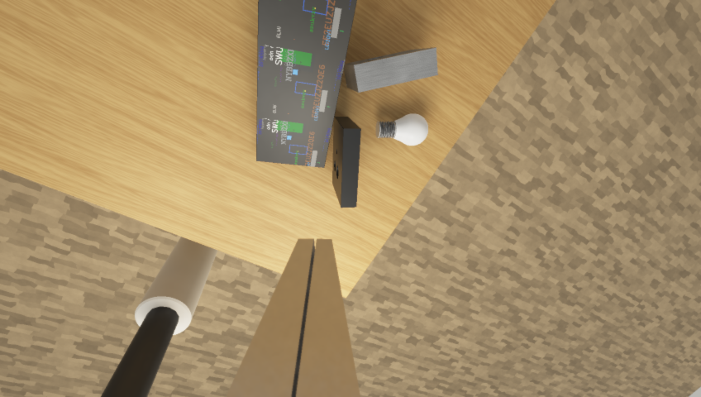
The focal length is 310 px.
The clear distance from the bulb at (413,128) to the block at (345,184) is 0.042 m.
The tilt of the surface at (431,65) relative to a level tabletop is 0°.
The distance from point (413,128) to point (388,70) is 0.105 m.
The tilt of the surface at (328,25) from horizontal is 20°.
